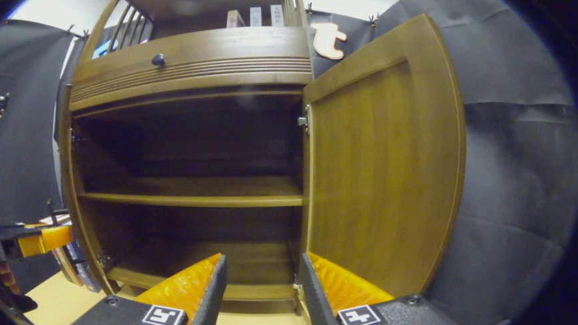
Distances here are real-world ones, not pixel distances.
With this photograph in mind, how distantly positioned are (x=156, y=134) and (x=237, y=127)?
0.287 m

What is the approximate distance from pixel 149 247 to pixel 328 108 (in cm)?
72.6

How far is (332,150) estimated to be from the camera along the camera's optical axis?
0.274m

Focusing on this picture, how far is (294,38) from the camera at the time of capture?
1.157 ft

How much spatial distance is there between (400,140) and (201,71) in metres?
0.342

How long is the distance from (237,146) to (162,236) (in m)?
0.488

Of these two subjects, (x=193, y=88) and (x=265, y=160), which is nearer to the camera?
(x=193, y=88)

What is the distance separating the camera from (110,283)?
0.360 meters

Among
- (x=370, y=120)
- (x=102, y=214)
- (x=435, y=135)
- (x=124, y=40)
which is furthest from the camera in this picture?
(x=124, y=40)

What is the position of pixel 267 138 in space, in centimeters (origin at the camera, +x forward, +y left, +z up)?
(70.1, 6.8, 9.2)

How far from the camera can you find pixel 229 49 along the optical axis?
1.099 ft

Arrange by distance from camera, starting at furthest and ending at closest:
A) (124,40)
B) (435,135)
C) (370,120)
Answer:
(124,40), (370,120), (435,135)

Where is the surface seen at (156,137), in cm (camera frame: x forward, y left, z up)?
(63.0, 44.9, 10.4)

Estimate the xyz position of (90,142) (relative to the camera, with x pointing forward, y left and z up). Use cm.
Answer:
(37.0, 49.6, 6.7)

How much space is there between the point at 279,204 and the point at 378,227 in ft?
0.789

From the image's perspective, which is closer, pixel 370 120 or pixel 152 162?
pixel 370 120

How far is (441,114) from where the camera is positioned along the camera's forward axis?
100 millimetres

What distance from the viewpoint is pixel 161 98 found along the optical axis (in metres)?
0.330

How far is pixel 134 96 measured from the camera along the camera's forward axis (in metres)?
0.314

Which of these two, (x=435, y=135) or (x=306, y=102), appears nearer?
(x=435, y=135)

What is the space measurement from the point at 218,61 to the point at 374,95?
0.955ft

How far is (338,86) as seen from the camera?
233 millimetres

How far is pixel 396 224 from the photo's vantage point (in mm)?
146
